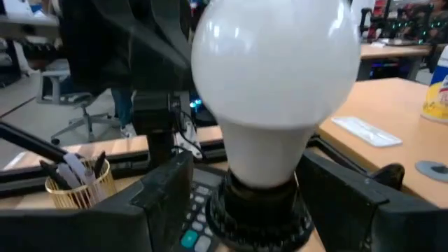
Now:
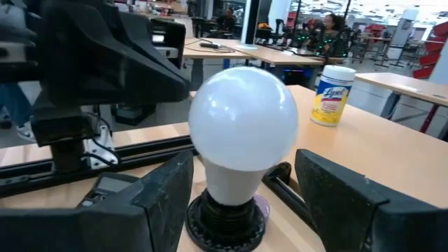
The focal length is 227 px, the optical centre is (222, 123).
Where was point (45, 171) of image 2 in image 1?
[143, 160]
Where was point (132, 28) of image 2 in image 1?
moved
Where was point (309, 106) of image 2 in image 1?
[420, 100]
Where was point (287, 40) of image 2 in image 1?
[376, 30]
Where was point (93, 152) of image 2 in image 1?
[181, 146]
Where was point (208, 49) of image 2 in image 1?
hidden
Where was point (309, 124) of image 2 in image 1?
[419, 121]
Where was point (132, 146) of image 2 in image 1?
[215, 141]
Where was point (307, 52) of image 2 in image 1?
[405, 41]
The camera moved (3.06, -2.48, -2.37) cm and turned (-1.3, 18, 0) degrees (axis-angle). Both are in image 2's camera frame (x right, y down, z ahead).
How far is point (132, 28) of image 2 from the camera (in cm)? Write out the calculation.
In image 1: it moved, so can't triangulate
Depth ≈ 14.8 cm
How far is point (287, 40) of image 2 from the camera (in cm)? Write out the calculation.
In image 1: (376, 30)
Lens distortion: small
Without the rotation = (376, 30) rotated by (1.3, -18, 0) degrees = (289, 37)
Shift in y = 37 - 40 = -3 px, too small to triangulate
Depth ≈ 361.9 cm
